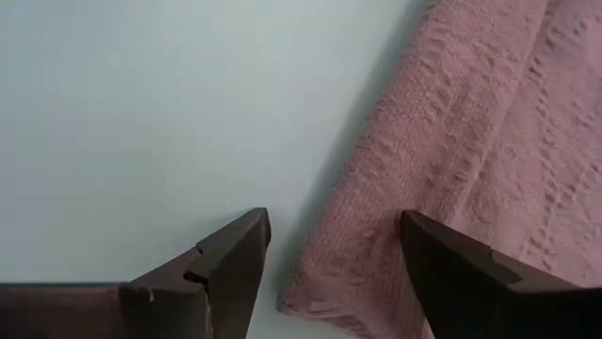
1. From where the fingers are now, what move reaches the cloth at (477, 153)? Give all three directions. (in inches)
right 2.3 in, up 0.8 in, forward 0.7 in
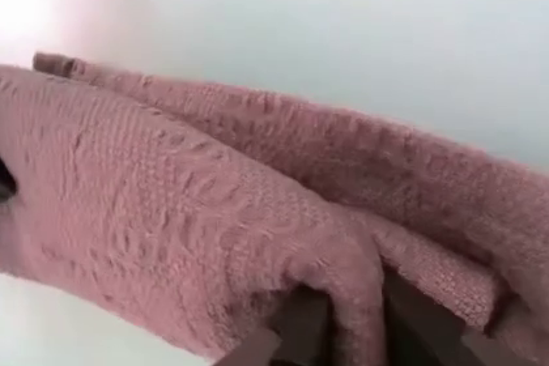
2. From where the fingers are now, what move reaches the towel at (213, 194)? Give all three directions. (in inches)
left 1.3 in, up 1.0 in, forward 0.2 in
